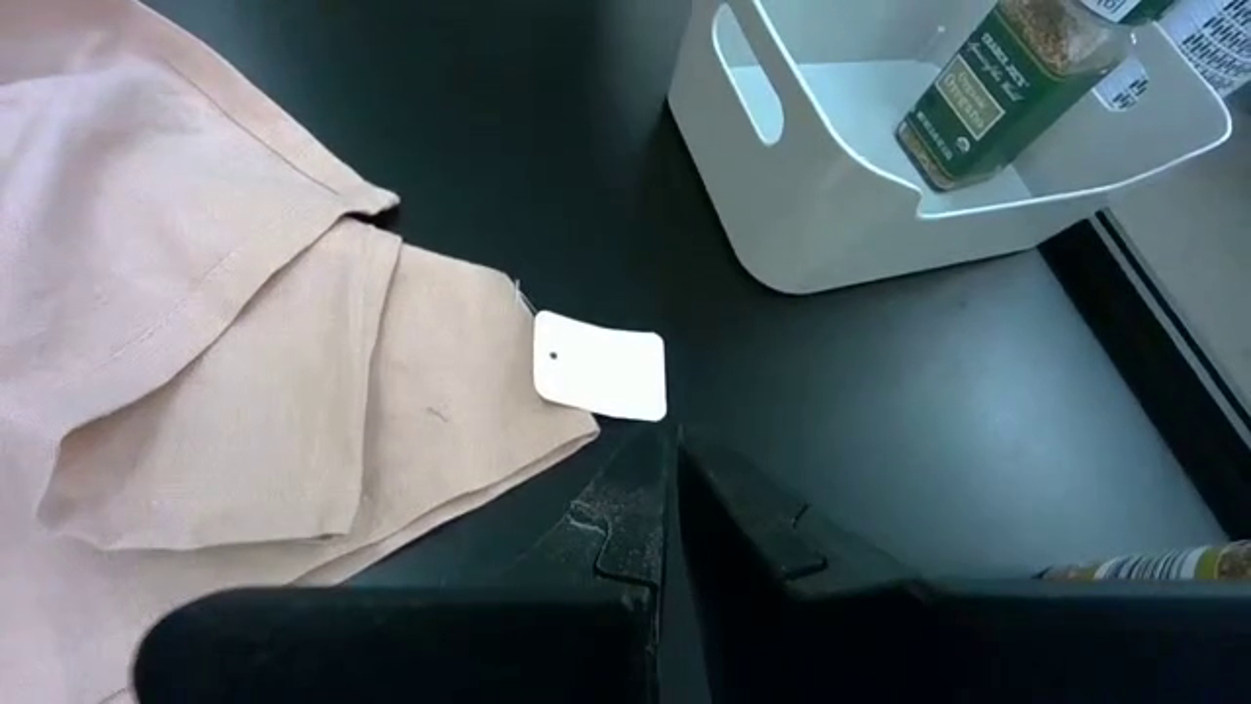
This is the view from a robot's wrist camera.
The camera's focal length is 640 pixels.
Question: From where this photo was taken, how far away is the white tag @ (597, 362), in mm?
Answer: 224 millimeters

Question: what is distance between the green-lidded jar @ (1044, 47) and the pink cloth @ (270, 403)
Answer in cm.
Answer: 29.9 centimeters

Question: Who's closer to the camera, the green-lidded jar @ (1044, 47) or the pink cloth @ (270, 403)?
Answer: The pink cloth

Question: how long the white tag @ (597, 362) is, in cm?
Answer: 4.8 centimeters

